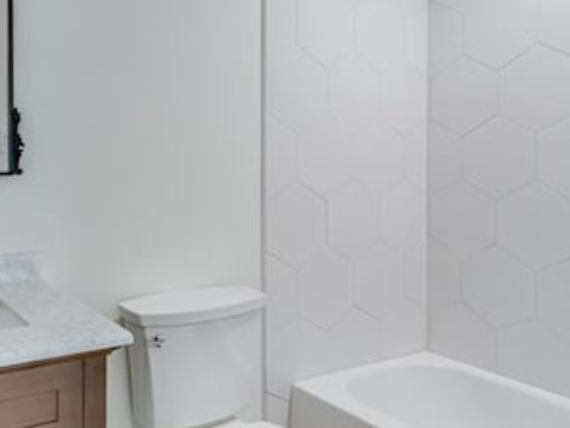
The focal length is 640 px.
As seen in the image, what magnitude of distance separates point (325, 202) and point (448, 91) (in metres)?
0.72

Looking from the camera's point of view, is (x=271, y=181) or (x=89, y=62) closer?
(x=89, y=62)

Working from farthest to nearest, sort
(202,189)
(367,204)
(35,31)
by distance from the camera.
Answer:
1. (367,204)
2. (202,189)
3. (35,31)

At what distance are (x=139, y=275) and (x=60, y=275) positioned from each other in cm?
26

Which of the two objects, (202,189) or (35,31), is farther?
(202,189)

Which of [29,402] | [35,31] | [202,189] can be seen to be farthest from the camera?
[202,189]

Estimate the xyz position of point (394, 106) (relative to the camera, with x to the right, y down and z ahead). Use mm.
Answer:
(437, -441, 2635)

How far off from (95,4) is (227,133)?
2.01 feet

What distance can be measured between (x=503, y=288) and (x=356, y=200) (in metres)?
0.63

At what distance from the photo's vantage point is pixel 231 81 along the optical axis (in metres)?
2.18

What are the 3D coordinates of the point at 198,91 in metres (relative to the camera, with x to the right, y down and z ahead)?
(-0.29, -0.41, 2.10)

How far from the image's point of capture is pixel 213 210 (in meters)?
2.17

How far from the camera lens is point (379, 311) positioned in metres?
2.65

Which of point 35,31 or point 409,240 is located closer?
point 35,31

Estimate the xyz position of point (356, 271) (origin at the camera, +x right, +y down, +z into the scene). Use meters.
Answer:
(0.27, 0.22, 2.56)

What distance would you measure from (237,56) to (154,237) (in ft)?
2.24

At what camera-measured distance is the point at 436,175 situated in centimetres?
274

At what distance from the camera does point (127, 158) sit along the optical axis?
1959mm

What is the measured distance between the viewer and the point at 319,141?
241 centimetres

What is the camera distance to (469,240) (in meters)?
2.64

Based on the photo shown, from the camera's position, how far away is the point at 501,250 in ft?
8.28

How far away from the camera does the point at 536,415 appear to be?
240cm

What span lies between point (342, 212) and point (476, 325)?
70 centimetres
